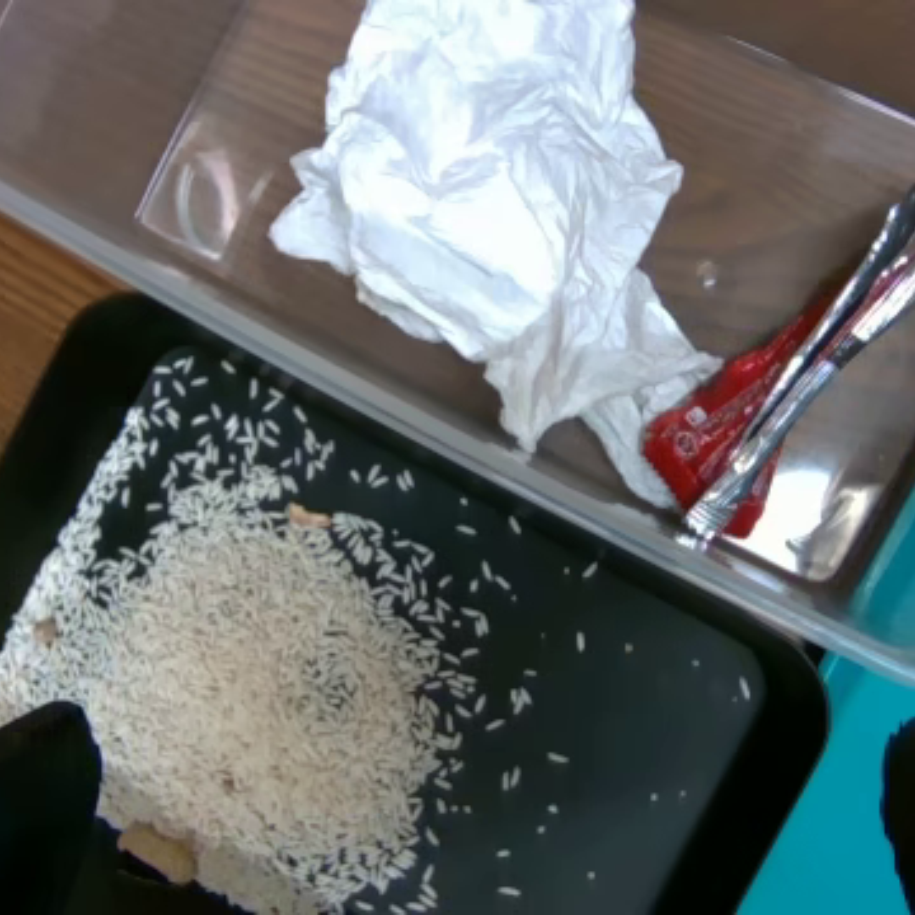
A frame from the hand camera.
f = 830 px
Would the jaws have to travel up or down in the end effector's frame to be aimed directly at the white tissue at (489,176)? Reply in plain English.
In gripper coordinates, pointing straight at the white tissue at (489,176) requires the gripper to move up.

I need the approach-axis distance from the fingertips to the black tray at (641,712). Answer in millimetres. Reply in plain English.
Measured along the approach axis, the fingertips are short of the black tray at (641,712) by 143 mm.

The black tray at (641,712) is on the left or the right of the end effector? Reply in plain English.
To reach the black tray at (641,712), the hand has to go right.

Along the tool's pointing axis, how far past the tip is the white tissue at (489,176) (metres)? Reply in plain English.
The along-axis distance from the fingertips to the white tissue at (489,176) works out to 0.210 m.

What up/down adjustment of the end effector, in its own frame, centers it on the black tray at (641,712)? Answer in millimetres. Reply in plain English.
The gripper's vertical error to the black tray at (641,712), expressed in its own frame, is 128 mm down.

